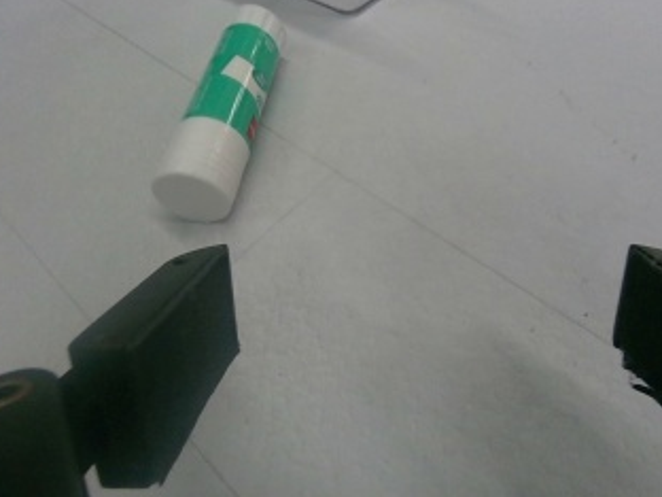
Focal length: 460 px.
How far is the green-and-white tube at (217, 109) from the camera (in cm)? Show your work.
True size ≈ 2.3 cm
Endpoints: (193, 99), (257, 127)
Size in pixels = sqrt((257 - 193)^2 + (127 - 99)^2) = 70 px
Depth = focal length * true size / size in pixels = 460 * 2.3 / 70 = 15.1 cm
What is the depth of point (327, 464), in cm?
11.9
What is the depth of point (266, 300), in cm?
14.6
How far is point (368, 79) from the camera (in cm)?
20.2
